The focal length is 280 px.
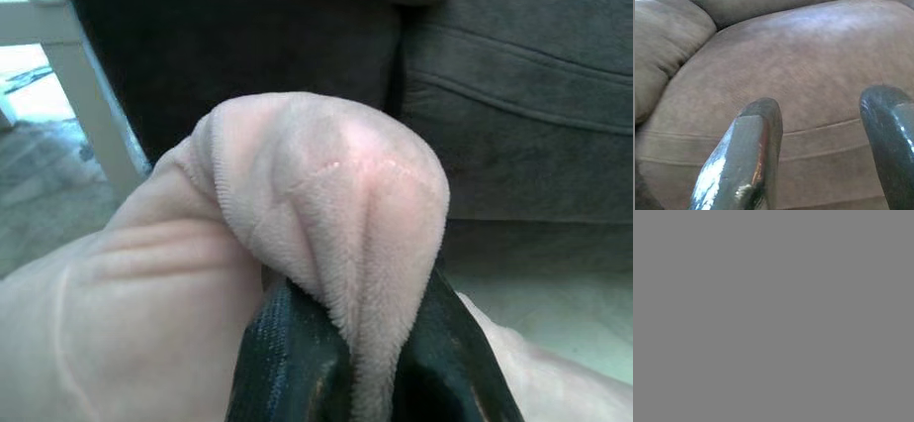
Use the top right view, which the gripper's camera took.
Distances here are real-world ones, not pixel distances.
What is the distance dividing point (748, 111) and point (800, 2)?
777 mm

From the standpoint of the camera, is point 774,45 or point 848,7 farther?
point 848,7

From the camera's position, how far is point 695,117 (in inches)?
16.51

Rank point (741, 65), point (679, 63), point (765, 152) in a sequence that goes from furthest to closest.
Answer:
point (679, 63), point (741, 65), point (765, 152)

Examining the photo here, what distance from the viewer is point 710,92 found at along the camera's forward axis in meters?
0.442

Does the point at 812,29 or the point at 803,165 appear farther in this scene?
the point at 812,29

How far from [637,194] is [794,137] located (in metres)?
0.286

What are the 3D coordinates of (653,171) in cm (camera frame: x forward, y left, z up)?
(42.4, 18.1, -10.0)

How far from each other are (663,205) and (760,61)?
0.289m

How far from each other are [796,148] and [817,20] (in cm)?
28.5

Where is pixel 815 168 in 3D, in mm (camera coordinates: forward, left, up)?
(403, -60, -93)

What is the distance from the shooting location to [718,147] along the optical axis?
68 mm

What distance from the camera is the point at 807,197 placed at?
17.14 inches

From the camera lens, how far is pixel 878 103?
0.260ft

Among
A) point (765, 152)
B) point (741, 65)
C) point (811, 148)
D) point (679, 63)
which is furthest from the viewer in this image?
point (679, 63)

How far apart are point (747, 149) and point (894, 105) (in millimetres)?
41

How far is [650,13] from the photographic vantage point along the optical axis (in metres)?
0.603

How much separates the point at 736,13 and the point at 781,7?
13.2 centimetres

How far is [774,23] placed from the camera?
610mm

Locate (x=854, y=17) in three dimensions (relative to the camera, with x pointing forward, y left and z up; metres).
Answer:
(0.528, -0.154, 0.168)

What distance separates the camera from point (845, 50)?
1.425 feet

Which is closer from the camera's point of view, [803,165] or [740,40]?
[803,165]

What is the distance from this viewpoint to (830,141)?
1.271ft
